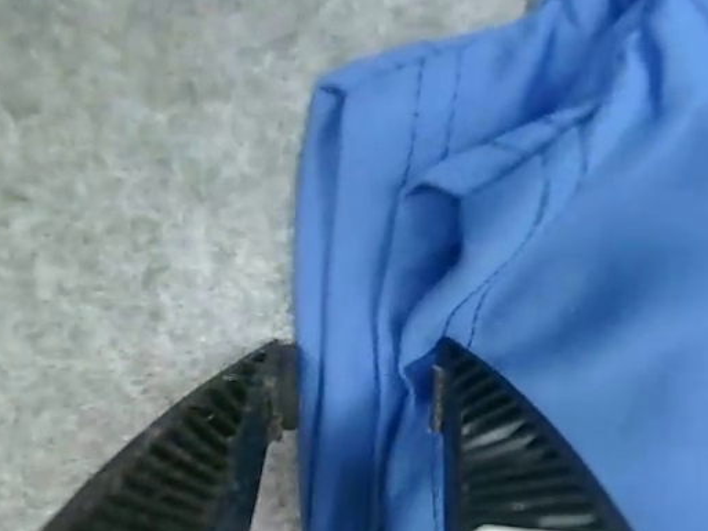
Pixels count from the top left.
1. The spot at pixel (583, 349) or the spot at pixel (17, 4): which one is farther away from the camera? Answer in a sentence.
The more distant is the spot at pixel (583, 349).
2. I need to know: is the spot at pixel (84, 21) nearer the camera than the spot at pixel (659, 327) is? Reply YES or NO.
YES.
3. Estimate the camera's range to the spot at pixel (574, 221). [mm] Tell me briefly.
About 113 mm from the camera.
4. Need depth of the spot at pixel (474, 395) from the camera. [mm] Tell me briefly.
106 mm or so.
5. Tell me the distance from the viewpoint to the spot at pixel (127, 130). [mm] Answer in a sentence.
The camera is 101 mm from the spot at pixel (127, 130).
